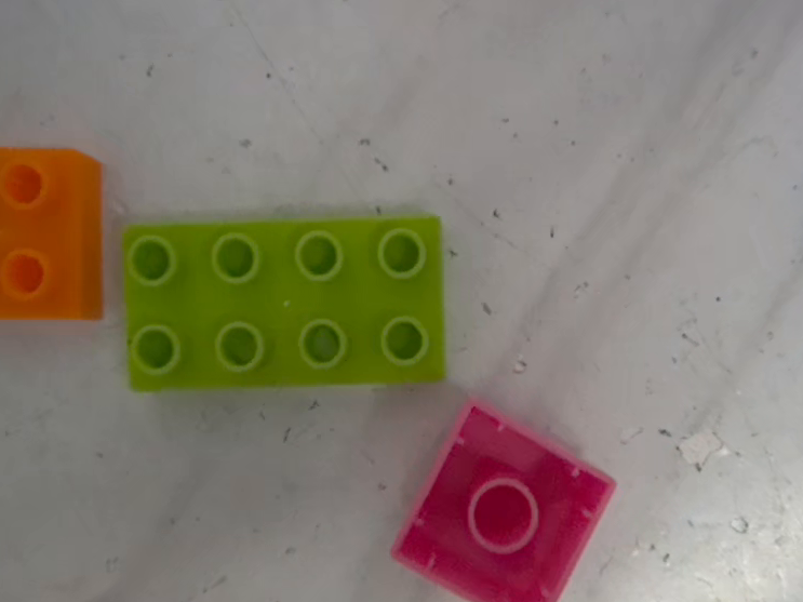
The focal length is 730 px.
width of the pink lego brick at pixel (513, 500) in scene ... 30 mm
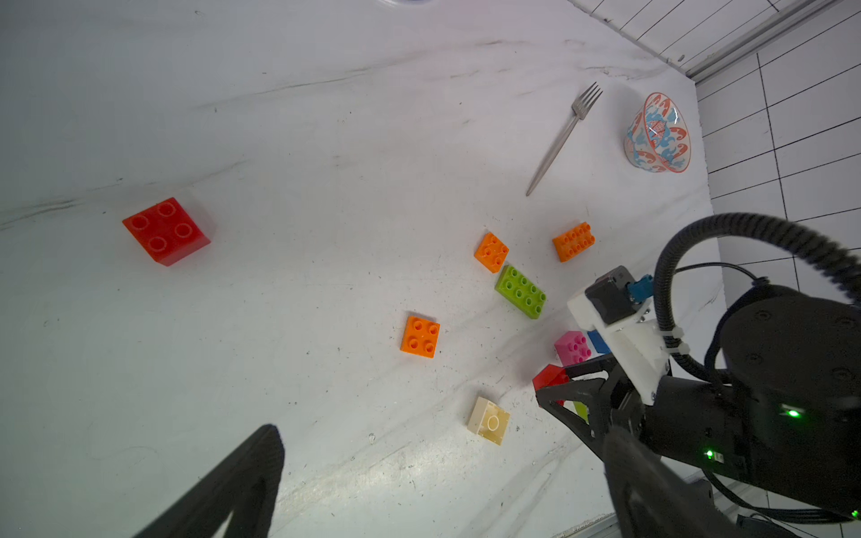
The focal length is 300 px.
width of the orange brick at pixel (423, 331) in scene ... 32 mm
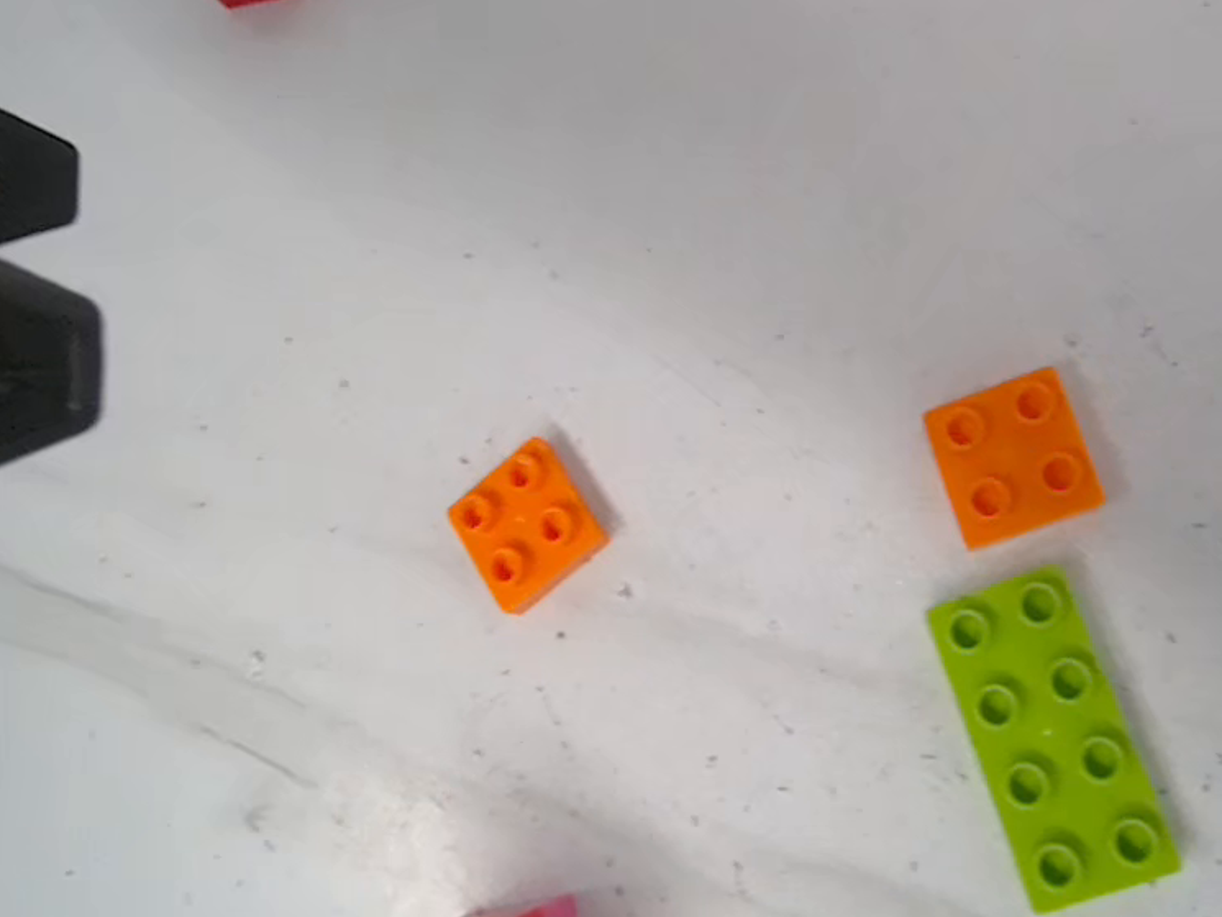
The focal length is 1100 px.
width of the long green brick at pixel (1065, 770) in scene ... 31 mm
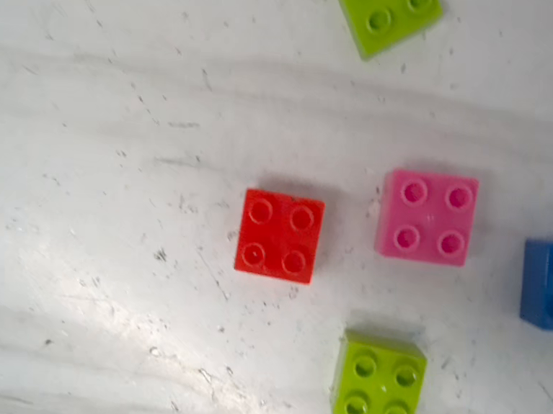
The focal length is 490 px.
width of the red plastic brick at pixel (280, 230) in scene ... 32 mm
